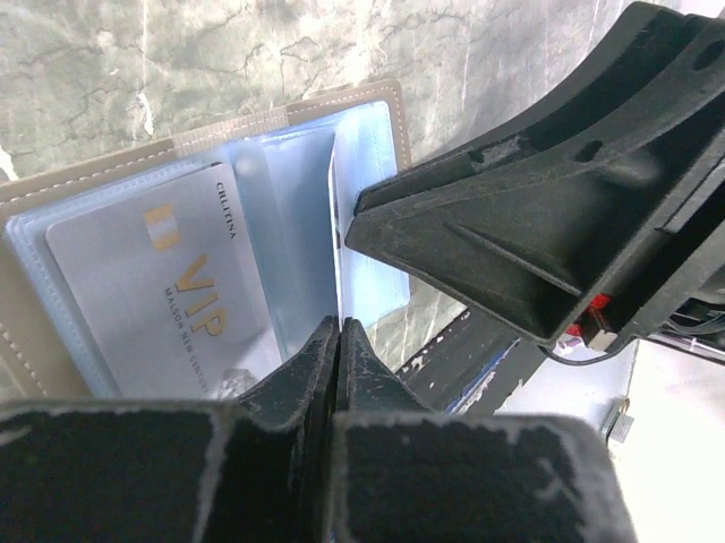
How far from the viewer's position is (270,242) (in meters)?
0.150

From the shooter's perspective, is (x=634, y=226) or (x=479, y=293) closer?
(x=634, y=226)

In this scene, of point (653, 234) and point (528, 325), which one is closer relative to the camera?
point (653, 234)

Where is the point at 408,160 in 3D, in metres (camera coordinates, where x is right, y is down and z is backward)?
(0.021, -0.052, -0.200)

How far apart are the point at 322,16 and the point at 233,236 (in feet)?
0.276

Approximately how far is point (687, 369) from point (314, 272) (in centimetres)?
96.2

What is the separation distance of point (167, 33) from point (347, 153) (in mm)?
70

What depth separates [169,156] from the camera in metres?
0.128

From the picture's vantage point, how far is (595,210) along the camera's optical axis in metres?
0.137

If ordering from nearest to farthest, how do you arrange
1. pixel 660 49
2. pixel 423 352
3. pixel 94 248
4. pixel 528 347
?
pixel 94 248
pixel 660 49
pixel 423 352
pixel 528 347

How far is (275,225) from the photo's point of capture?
0.489ft

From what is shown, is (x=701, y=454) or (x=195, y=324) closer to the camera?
(x=195, y=324)

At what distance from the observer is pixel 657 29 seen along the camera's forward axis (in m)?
0.136

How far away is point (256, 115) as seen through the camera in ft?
0.476

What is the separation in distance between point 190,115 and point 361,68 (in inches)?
2.90

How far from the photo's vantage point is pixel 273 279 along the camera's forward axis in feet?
0.508

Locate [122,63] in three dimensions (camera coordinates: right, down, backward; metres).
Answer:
(-0.063, -0.055, -0.115)

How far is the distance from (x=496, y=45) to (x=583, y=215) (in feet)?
0.460

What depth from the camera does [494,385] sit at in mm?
332

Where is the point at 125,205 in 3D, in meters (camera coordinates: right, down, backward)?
(-0.062, -0.018, -0.116)

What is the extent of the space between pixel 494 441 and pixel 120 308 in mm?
116

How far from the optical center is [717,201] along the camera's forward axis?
12.5cm

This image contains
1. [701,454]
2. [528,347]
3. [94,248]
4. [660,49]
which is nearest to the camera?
[94,248]
